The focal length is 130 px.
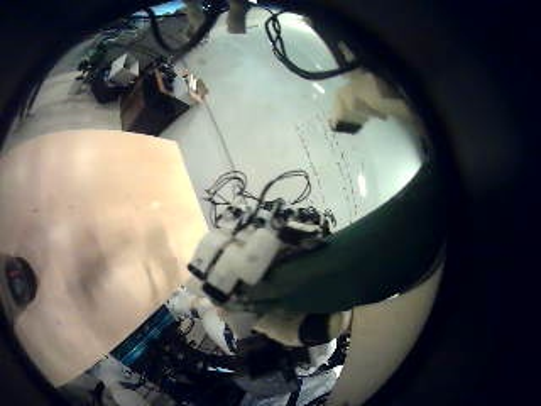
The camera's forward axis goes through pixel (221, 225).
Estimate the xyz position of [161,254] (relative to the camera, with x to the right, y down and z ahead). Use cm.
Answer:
(-24.3, 12.2, 48.4)

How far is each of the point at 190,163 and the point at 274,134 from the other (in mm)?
842

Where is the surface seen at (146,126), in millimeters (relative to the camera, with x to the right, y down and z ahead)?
(-795, -1062, 999)

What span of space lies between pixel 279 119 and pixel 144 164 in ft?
3.37

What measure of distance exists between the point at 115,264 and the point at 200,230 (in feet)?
1.59

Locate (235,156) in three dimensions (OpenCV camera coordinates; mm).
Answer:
(132, -593, 1005)

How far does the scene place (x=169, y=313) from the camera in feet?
1.55

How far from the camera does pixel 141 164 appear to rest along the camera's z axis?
467 mm

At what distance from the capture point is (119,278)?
0.32 m

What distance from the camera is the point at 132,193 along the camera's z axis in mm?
420

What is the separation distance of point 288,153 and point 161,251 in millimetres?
1073

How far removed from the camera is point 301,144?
75.6 cm

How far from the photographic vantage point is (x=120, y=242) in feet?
1.15

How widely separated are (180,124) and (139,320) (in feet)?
5.39

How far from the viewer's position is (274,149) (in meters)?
0.86

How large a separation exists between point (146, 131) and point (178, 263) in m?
1.48

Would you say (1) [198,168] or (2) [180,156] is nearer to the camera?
(2) [180,156]

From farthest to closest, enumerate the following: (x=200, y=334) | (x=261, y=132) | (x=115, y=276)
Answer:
(x=200, y=334) → (x=261, y=132) → (x=115, y=276)

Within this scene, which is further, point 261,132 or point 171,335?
point 261,132

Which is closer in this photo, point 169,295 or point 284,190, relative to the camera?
point 169,295

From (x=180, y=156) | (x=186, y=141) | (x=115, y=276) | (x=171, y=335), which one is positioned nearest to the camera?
(x=115, y=276)

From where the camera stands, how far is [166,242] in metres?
0.52

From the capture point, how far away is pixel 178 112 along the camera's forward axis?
101.7 cm
